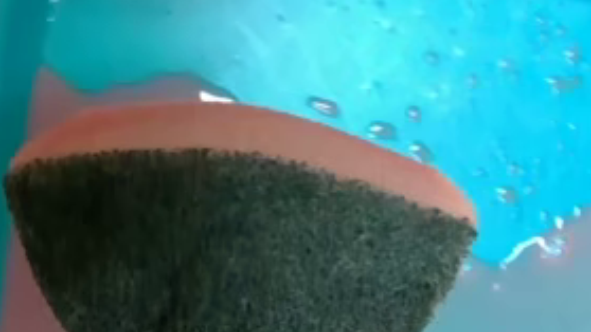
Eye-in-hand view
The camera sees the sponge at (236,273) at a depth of 0.082 meters.
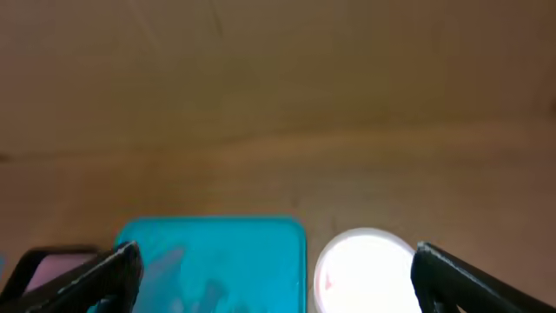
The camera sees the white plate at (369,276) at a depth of 0.480 meters.
